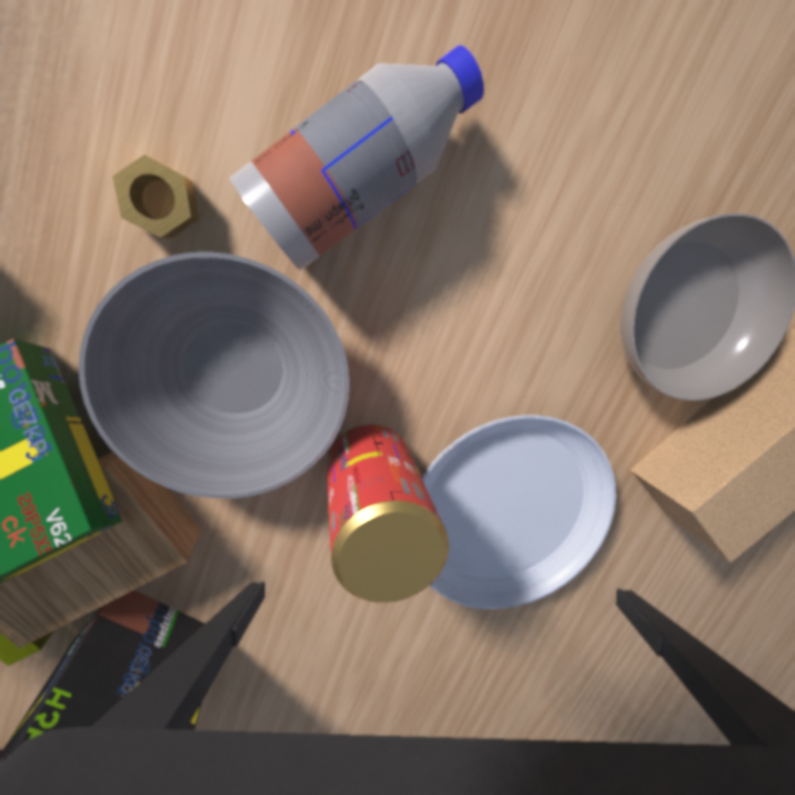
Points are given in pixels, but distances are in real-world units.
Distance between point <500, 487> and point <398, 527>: 17 centimeters
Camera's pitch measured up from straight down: 20 deg
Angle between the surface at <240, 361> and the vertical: 90 deg
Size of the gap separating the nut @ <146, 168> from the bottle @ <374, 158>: 3 centimeters
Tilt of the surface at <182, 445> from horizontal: 44 deg
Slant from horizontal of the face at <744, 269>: 40 deg
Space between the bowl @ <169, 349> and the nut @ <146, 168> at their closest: 3 centimeters
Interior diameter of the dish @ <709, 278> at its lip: 13 centimeters
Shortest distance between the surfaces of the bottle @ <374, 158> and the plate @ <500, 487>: 17 centimeters
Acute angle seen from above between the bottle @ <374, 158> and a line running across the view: 35 deg
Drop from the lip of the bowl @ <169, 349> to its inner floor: 4 centimeters
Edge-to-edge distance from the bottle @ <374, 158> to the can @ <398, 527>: 12 centimeters
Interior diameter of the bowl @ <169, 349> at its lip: 15 centimeters
